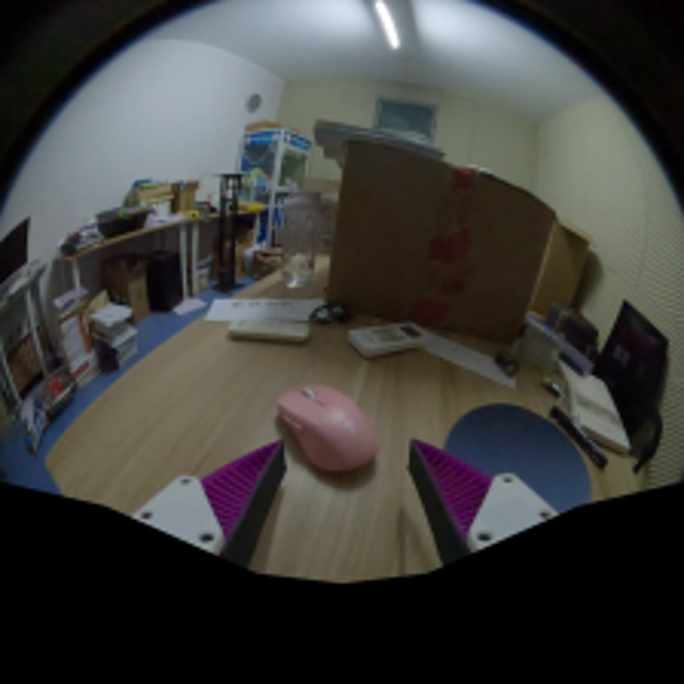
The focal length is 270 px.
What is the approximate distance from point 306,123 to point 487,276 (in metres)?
4.134

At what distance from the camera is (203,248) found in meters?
2.453

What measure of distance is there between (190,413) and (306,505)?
0.148m

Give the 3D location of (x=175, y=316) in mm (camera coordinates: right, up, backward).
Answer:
(-1319, 201, -1809)

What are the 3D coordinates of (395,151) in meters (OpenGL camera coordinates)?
(0.086, 0.309, -0.346)

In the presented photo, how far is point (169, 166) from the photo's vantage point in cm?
171.2

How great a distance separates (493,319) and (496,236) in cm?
16.5

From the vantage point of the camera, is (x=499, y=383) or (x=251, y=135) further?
(x=251, y=135)

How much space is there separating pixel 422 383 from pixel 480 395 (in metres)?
0.088

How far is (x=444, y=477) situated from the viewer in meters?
0.105

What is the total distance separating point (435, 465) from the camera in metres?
0.118

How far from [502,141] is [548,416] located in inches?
159.59

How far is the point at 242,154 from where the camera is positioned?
8.634 ft

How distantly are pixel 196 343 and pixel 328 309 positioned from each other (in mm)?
233

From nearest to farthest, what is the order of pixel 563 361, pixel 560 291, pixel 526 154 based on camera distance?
1. pixel 563 361
2. pixel 560 291
3. pixel 526 154

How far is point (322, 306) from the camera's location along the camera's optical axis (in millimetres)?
480

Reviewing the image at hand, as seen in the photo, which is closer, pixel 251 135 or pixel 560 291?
pixel 560 291

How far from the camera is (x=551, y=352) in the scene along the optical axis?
399mm

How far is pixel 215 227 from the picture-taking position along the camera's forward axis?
2515 mm

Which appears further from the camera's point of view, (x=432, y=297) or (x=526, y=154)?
(x=526, y=154)

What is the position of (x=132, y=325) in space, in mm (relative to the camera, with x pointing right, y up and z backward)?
(-1607, 124, -1567)

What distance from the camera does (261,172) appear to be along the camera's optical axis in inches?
105.52

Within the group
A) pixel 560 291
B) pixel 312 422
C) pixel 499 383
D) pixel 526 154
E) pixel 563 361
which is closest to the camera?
pixel 312 422
